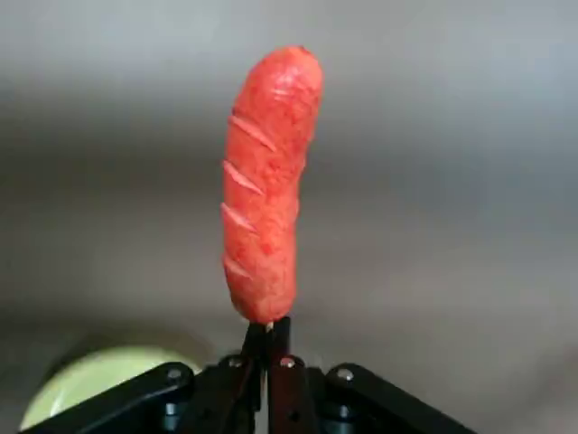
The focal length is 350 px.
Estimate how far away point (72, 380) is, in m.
0.301
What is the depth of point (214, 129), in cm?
29.8
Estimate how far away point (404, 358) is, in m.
0.340
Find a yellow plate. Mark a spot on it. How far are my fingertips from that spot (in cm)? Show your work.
Where the fingertips would meet: at (272, 335), depth: about 15.6 cm
Yellow plate: at (101, 370), depth: about 30.3 cm
Ahead = object depth - fingertip depth = 30.3 - 15.6 = 14.7 cm
Right of the fingertips: about -15.6 cm
Down from the fingertips: about 7.9 cm
Total distance = sqrt(ahead^2 + right^2 + down^2) = sqrt(14.7^2 + (-15.6)^2 + 7.9^2) = 22.8 cm
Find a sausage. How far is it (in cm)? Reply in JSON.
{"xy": [275, 108], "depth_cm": 9.6}
